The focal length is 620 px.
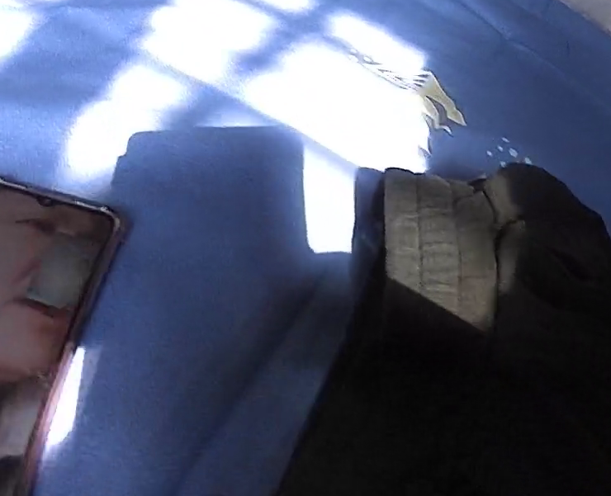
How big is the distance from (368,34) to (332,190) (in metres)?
0.21

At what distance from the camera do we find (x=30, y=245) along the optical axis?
0.24m

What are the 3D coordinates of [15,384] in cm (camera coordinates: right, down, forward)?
(-10.5, 4.4, 20.1)

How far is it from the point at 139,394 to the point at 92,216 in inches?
3.44

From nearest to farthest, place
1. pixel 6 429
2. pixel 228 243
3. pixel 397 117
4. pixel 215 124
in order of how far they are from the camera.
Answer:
pixel 6 429 → pixel 228 243 → pixel 215 124 → pixel 397 117

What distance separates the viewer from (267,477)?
0.700 feet

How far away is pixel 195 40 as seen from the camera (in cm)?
39.7

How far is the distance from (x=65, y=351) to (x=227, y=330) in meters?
0.07

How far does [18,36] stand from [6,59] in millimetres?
27

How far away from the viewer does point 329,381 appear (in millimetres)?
243

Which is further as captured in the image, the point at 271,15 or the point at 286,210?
the point at 271,15

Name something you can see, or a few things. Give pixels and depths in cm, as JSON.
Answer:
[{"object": "bed", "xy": [202, 46], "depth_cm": 39.3}]

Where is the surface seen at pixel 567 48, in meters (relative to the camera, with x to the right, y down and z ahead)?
(0.290, -0.243, 0.647)

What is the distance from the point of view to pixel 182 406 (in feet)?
0.73

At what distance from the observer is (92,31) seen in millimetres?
371

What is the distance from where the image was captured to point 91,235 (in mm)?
257

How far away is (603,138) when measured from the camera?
0.52 metres

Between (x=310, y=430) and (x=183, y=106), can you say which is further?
(x=183, y=106)
